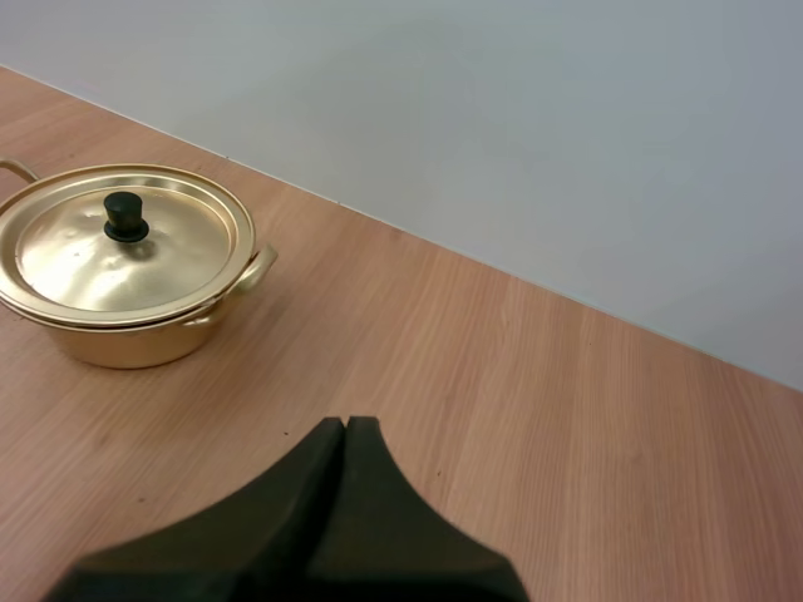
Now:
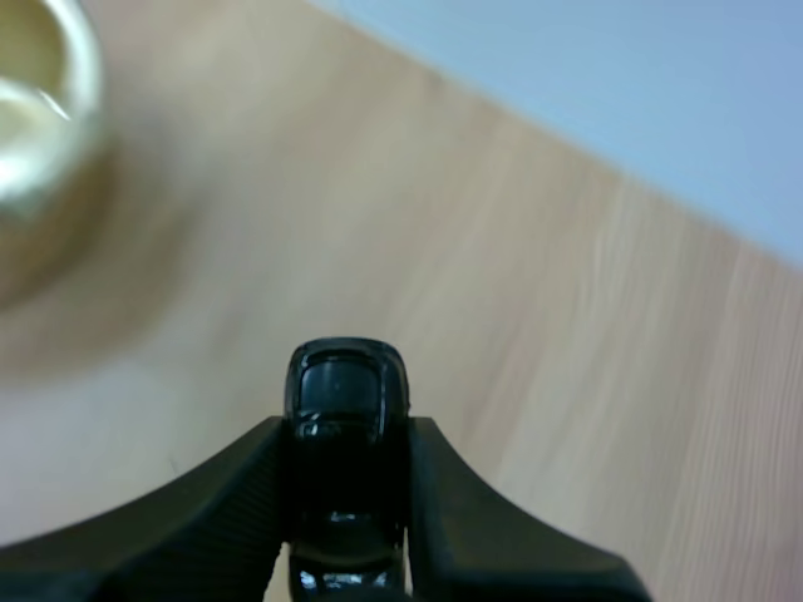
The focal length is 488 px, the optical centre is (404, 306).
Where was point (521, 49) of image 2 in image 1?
[443, 214]
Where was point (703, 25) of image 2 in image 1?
[536, 198]
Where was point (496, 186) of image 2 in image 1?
[440, 285]
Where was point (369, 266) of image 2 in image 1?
[378, 328]
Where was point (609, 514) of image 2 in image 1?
[535, 445]
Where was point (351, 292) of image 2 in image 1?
[370, 342]
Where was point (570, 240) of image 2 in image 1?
[487, 310]
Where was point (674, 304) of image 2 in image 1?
[551, 339]
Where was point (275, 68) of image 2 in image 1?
[306, 231]
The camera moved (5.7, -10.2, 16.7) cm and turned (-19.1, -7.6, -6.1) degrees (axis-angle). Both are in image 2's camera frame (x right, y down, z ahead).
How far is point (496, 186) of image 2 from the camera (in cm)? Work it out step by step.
Match in image 1: (440, 285)
Lens distortion: small
With the camera's turn undone = (440, 285) rotated by (19.1, 7.6, 6.1) degrees = (523, 119)
Parallax in y = 119 - 186 = -67 px
Pixels from centre = 119 - 306 = -187 px
Depth = (focal length * move down - pixels from centre * move ahead) / parallax = (488 * (-10.2) - (-187) * 16.7) / (-67) = (-4977.6 - (-3122.9)) / (-67) = -1854.7 / (-67) = 27.7 cm
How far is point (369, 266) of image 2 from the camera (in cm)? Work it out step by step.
Match in image 1: (378, 328)
Lens distortion: small
With the camera's turn undone = (378, 328) rotated by (19.1, 7.6, 6.1) degrees = (450, 162)
Parallax in y = 162 - 266 = -104 px
Pixels from centre = 162 - 306 = -144 px
Depth = (focal length * move down - pixels from centre * move ahead) / parallax = (488 * (-10.2) - (-144) * 16.7) / (-104) = (-4977.6 - (-2404.8)) / (-104) = -2572.8 / (-104) = 24.7 cm
